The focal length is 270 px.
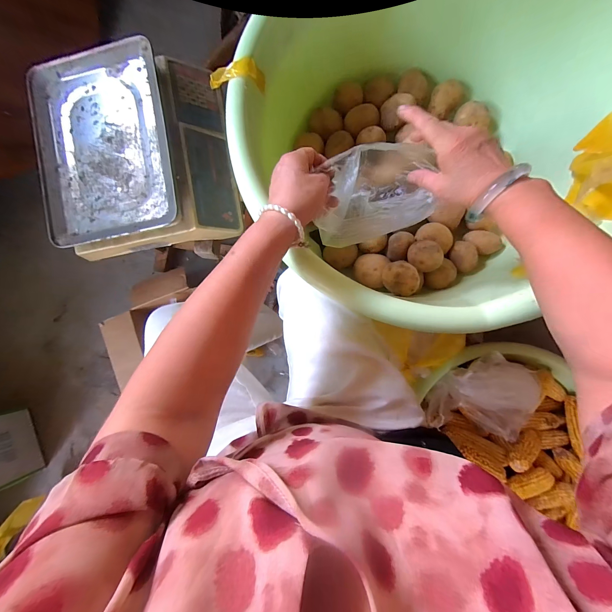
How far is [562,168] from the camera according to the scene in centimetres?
47.5

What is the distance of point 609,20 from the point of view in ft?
1.184

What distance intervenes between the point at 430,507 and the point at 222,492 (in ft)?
0.432

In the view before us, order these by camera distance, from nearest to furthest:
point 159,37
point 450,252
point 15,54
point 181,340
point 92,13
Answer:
point 181,340, point 450,252, point 15,54, point 92,13, point 159,37

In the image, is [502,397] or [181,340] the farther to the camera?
[502,397]

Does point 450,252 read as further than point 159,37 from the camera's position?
No

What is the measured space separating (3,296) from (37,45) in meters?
0.864

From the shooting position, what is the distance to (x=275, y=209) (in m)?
0.260

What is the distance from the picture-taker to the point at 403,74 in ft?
1.731

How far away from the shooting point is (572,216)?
235 millimetres

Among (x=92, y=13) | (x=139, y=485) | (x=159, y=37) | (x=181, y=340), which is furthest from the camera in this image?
(x=159, y=37)

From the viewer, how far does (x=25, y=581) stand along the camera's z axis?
0.410 ft

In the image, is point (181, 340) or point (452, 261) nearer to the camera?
point (181, 340)

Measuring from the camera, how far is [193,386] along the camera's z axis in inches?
8.75

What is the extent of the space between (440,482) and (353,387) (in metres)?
0.183

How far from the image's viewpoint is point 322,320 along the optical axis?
0.397 meters

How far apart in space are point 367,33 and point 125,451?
0.693 m

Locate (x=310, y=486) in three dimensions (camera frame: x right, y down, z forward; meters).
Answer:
(0.003, 0.111, 0.164)

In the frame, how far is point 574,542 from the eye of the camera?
0.149m

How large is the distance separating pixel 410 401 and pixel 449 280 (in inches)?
9.80

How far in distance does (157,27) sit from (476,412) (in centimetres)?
170.7

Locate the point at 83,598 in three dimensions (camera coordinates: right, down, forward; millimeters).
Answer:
(-105, 138, 125)

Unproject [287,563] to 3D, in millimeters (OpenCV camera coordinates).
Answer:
(-9, 122, 126)
